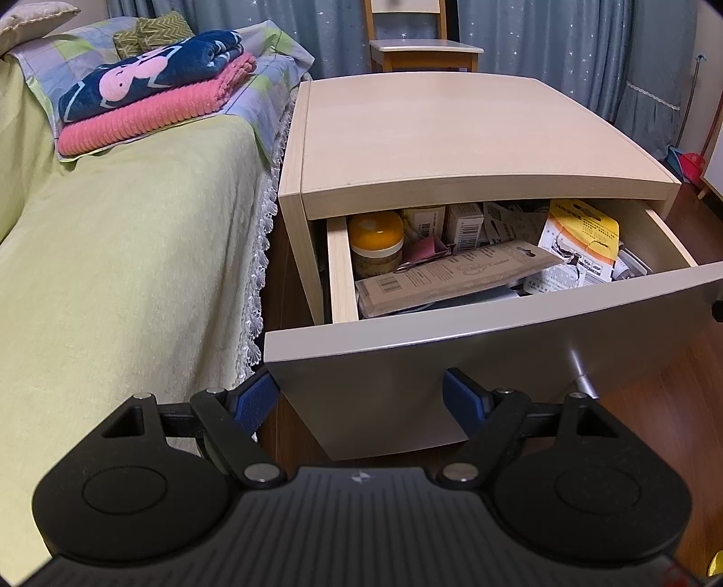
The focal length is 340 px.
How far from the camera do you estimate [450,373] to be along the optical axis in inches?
5.03

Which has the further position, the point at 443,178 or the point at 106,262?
the point at 106,262

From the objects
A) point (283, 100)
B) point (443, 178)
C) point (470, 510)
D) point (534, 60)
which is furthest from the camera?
point (534, 60)

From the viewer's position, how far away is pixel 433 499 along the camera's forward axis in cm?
5.3

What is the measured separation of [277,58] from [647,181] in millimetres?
1288

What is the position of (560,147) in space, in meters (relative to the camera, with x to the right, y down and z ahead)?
(0.176, -0.136, 0.256)

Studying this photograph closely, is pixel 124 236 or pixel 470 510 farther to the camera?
pixel 124 236

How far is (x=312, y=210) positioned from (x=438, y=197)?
0.292ft

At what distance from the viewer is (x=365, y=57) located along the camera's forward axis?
124.4cm

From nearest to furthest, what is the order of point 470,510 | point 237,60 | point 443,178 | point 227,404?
point 470,510 → point 227,404 → point 443,178 → point 237,60

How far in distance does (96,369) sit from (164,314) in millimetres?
92

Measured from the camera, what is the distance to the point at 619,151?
25.9 cm

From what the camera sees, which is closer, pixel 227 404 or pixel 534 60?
pixel 227 404

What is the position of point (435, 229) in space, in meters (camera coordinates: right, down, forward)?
(0.053, -0.053, 0.271)

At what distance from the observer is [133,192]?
14.41 inches

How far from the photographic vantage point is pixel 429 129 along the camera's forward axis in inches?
10.78

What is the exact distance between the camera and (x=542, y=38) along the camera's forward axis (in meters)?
1.142

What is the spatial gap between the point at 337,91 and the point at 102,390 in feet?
1.354

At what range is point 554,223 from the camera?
251 mm

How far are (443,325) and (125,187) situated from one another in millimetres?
491

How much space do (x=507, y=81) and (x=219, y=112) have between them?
581mm

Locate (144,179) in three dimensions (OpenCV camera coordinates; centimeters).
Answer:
(-32.6, -16.6, 39.0)

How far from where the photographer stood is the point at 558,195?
23.9 centimetres
